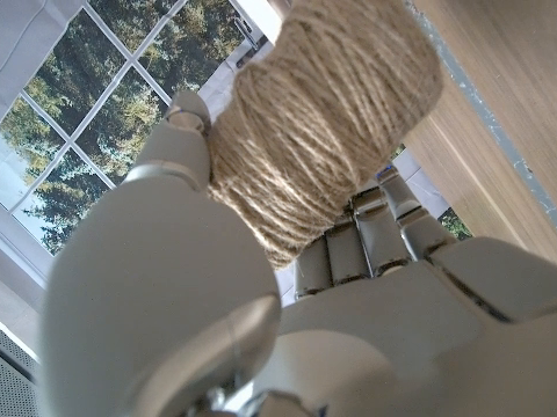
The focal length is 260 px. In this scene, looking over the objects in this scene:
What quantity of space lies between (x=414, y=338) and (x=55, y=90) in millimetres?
705

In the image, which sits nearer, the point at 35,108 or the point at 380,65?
the point at 380,65

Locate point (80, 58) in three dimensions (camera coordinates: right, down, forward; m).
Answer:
(-0.362, -0.255, 0.526)

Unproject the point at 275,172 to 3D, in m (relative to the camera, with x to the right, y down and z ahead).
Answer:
(-0.001, -0.012, 0.090)

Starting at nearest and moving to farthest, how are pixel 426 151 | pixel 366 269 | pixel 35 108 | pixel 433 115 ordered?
1. pixel 366 269
2. pixel 433 115
3. pixel 426 151
4. pixel 35 108

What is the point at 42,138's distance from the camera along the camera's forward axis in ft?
1.86

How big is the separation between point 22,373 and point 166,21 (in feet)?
4.51

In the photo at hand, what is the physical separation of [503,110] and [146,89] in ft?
1.81

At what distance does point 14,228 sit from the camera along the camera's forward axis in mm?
610

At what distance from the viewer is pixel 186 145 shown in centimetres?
9.0

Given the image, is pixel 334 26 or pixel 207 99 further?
pixel 207 99

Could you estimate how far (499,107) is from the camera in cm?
20.0

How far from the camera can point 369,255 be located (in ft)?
0.33

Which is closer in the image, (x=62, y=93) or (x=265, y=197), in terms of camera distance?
(x=265, y=197)

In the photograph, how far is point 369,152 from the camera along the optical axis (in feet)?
0.29

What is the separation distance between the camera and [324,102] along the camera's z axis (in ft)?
0.27

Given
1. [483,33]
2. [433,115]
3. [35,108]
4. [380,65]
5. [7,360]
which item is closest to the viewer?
[380,65]

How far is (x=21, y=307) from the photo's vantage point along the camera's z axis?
641mm

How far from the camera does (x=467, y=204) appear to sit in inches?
15.90

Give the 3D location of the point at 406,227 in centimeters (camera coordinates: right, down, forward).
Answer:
(5.3, 0.7, 10.2)

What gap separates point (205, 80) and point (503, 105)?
1.504 feet

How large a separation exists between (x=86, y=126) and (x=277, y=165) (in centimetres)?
60.4
